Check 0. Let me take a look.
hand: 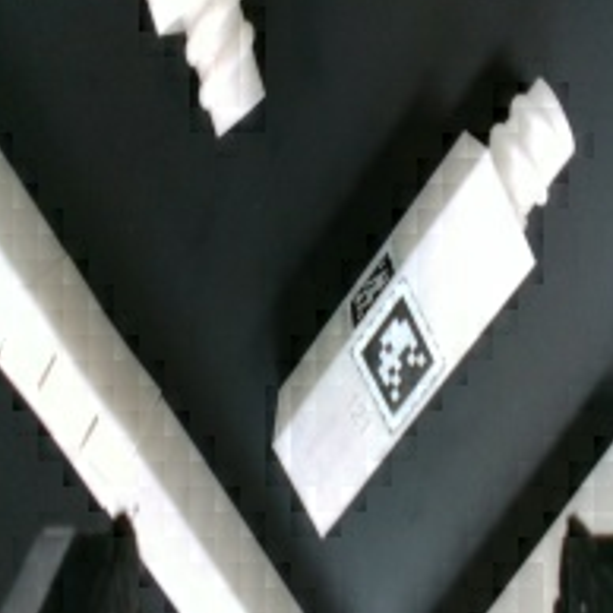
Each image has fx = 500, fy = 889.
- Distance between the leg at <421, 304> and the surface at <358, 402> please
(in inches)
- 1.3 in
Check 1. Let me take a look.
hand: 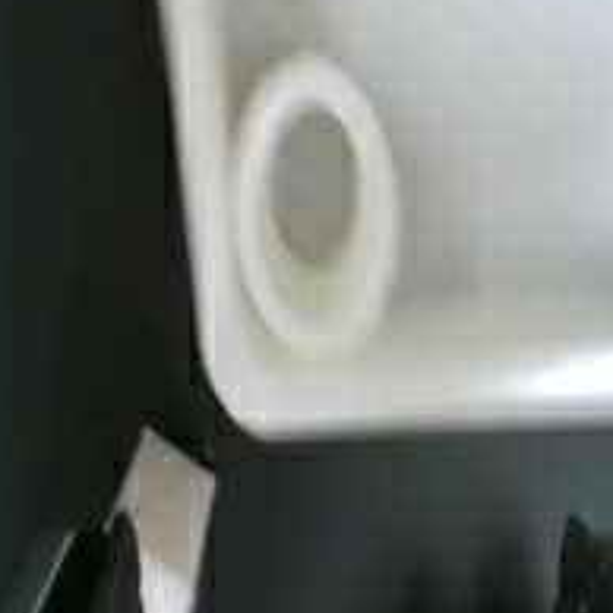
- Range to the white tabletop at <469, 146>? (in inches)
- 5.1 in
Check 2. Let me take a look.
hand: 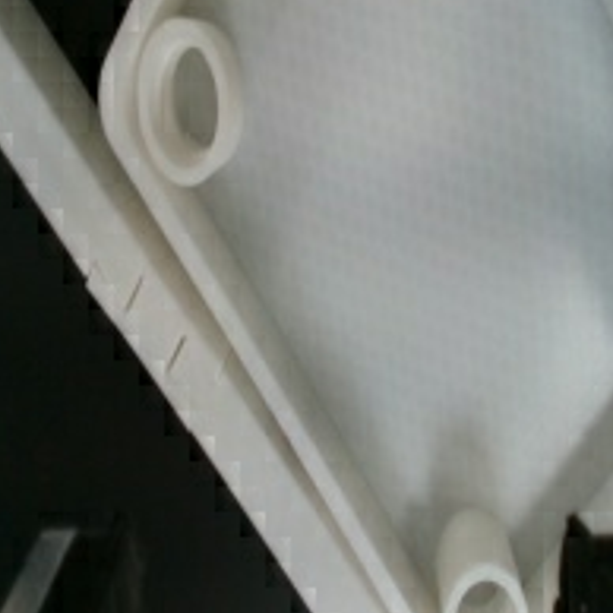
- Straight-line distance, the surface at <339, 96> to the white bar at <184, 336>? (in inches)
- 3.2 in
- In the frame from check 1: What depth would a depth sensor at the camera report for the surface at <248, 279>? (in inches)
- 4.3 in
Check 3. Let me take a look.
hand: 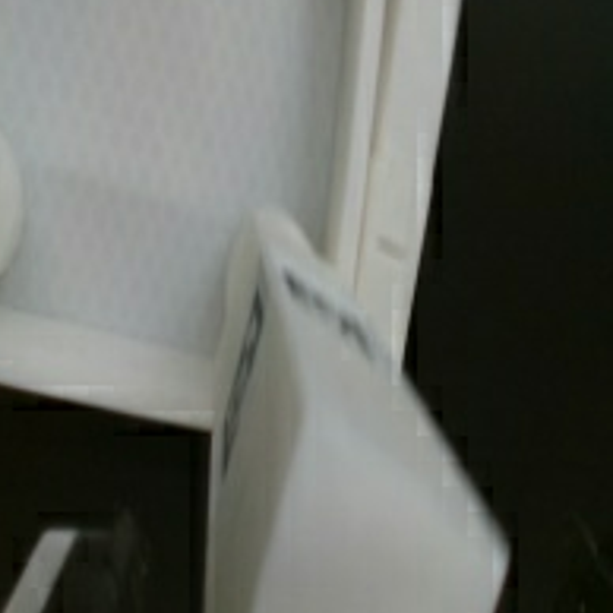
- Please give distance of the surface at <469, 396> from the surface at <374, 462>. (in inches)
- 6.5 in
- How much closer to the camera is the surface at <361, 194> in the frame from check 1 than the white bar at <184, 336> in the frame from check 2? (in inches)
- 2.6 in
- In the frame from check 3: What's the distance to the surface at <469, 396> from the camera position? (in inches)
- 8.5 in
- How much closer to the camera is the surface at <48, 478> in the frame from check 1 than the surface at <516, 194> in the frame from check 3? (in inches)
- 2.4 in
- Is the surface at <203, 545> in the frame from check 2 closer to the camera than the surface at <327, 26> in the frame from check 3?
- no
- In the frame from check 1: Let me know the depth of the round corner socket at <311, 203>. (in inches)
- 5.2 in
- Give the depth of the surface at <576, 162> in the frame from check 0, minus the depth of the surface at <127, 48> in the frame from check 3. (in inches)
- 1.0 in
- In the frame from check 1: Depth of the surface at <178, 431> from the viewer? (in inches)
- 5.7 in
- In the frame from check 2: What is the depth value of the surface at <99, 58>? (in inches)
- 8.2 in
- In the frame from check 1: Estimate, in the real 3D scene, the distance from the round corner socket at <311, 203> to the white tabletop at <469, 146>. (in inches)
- 1.7 in
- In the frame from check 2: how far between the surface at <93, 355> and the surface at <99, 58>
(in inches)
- 2.9 in
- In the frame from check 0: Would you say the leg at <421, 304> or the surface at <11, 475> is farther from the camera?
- the surface at <11, 475>
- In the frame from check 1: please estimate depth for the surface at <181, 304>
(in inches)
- 5.4 in
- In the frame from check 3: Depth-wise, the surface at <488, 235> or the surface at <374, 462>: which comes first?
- the surface at <374, 462>
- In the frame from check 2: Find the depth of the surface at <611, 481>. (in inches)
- 8.2 in
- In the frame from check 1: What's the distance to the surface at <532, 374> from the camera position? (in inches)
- 5.5 in
